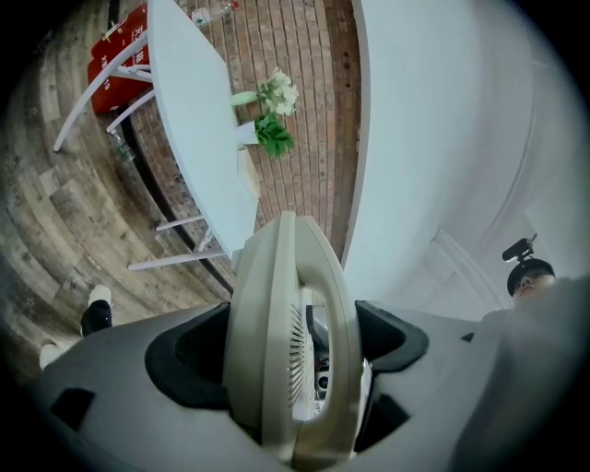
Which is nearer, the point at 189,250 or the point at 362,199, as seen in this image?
the point at 362,199

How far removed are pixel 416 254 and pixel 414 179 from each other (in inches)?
52.50

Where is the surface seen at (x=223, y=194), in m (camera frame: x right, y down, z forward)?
(-0.205, -0.121, 0.366)

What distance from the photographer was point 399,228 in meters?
1.152

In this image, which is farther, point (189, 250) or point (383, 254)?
point (383, 254)

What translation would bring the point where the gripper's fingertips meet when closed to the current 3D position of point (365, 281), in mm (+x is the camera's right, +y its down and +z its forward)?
(994, 595, 1693)

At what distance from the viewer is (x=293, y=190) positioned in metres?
0.917

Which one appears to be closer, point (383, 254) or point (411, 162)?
point (411, 162)

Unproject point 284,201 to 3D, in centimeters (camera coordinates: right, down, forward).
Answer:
(-7.4, -24.4, 96.1)

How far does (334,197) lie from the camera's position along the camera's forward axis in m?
1.002

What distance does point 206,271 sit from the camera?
4.197 feet

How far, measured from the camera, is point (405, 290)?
2447mm

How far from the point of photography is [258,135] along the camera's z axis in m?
0.527

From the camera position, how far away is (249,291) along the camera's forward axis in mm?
88

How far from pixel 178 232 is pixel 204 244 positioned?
0.726 m

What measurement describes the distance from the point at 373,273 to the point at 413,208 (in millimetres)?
989

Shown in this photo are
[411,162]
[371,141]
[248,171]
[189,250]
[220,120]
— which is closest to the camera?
[220,120]

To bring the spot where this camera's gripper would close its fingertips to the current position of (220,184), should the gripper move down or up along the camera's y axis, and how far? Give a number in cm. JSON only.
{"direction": "up", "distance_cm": 19.9}

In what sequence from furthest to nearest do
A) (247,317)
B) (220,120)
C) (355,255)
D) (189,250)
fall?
1. (355,255)
2. (189,250)
3. (220,120)
4. (247,317)

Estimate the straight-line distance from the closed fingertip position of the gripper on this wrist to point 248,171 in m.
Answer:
0.589

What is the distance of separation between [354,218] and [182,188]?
1.254m

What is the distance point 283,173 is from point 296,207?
0.271m

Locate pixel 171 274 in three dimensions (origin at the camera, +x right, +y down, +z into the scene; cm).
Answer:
(-92.0, 28.5, 81.6)

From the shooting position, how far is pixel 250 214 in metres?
0.625

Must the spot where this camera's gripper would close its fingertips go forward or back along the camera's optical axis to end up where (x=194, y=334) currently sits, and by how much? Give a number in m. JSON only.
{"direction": "back", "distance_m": 0.054}

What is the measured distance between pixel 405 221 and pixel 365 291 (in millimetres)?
1472

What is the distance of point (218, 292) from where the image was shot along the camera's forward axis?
1417mm
